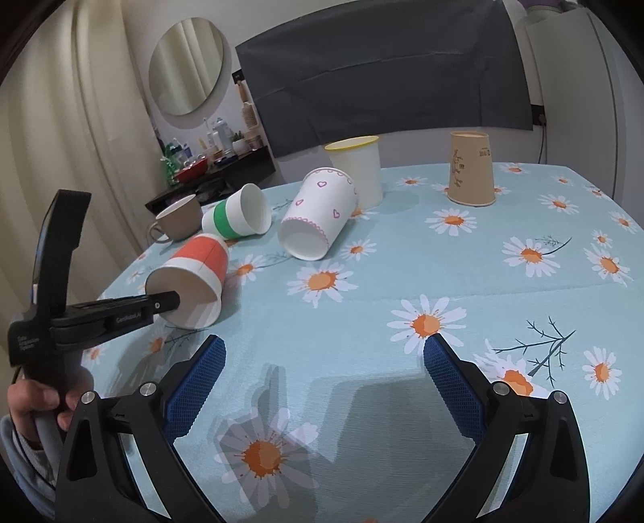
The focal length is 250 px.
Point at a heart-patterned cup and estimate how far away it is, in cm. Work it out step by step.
Location: (325, 202)
Edges: (293, 201), (343, 227)
Size in the image = sqrt((343 - 293)^2 + (227 - 201)^2) = 56 px
True size ≈ 5.6 cm
Distance = focal length * true size / size in the image = 250 * 5.6 / 56 = 25.0 cm
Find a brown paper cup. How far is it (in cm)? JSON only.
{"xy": [470, 167], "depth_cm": 23.8}
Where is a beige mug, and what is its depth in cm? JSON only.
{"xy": [180, 220], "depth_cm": 42.4}
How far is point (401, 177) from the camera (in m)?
0.398
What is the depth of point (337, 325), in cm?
17.8
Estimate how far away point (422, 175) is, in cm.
38.6
